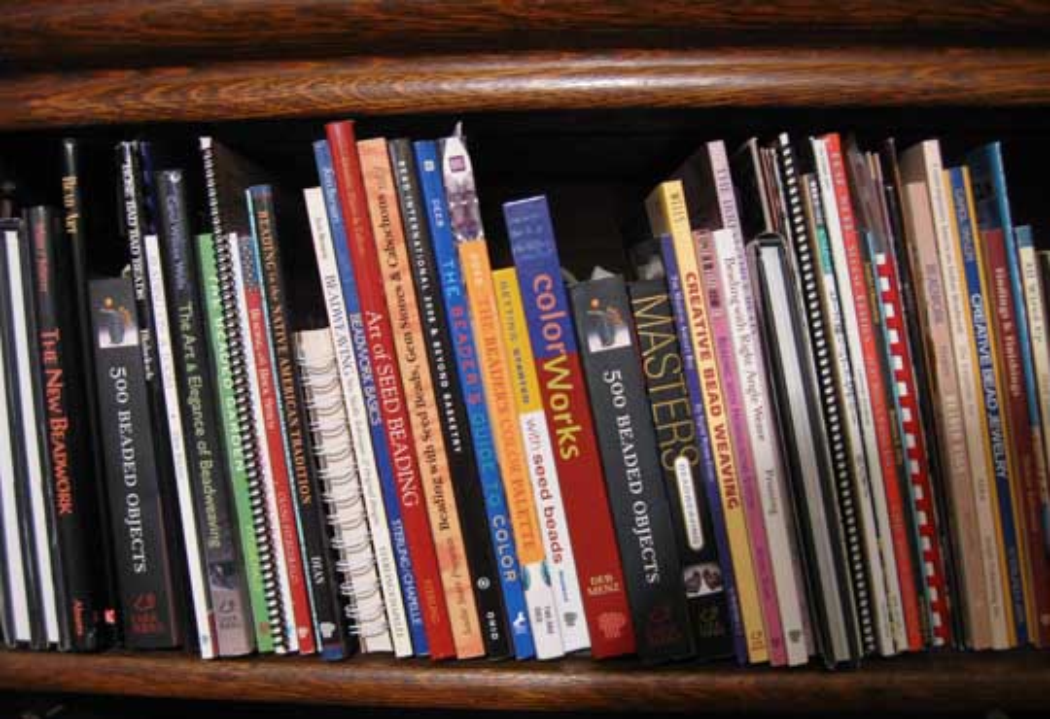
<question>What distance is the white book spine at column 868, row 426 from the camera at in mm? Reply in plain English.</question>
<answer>Looks like 433 mm.</answer>
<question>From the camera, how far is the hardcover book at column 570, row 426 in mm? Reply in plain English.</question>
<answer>Depth: 433 mm.</answer>
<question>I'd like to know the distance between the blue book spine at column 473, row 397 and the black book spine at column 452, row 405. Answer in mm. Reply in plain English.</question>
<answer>Roughly 12 mm in a straight line.</answer>
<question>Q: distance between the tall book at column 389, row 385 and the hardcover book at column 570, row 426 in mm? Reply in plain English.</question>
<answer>Straight line: 98 mm.</answer>
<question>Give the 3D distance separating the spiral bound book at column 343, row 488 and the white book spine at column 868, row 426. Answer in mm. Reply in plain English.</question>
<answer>281 mm</answer>
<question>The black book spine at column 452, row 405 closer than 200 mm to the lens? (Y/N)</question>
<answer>N</answer>
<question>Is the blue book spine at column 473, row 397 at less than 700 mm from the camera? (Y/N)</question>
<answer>Y</answer>
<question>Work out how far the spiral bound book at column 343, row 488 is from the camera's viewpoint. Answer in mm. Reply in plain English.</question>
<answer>Maybe 444 mm.</answer>
